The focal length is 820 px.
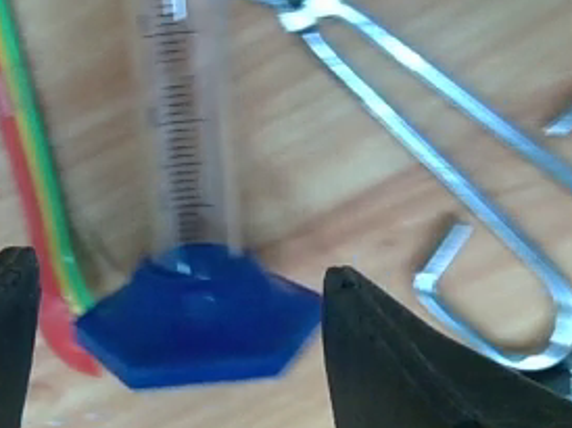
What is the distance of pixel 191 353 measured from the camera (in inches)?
6.77

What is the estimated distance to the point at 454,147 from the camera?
8.16 inches

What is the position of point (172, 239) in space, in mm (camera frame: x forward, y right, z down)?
(205, -29, 6)

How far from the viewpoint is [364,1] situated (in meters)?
0.190

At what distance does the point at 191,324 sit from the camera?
180 mm

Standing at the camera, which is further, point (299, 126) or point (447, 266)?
point (447, 266)

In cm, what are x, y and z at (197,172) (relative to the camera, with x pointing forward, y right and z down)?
(20.0, -2.2, -1.0)

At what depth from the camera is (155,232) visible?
20.4 cm

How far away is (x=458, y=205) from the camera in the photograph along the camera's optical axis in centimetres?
21.3

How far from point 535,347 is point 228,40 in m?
0.120

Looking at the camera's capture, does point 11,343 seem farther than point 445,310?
No

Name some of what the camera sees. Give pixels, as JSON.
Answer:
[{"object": "clear graduated cylinder", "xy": [170, 88]}]

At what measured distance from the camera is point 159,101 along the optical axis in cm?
19.2

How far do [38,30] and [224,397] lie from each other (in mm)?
110

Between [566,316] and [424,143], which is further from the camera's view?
[566,316]

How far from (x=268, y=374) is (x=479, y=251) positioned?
0.238ft

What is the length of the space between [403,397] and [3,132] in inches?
5.15

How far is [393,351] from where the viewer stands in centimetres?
10.4
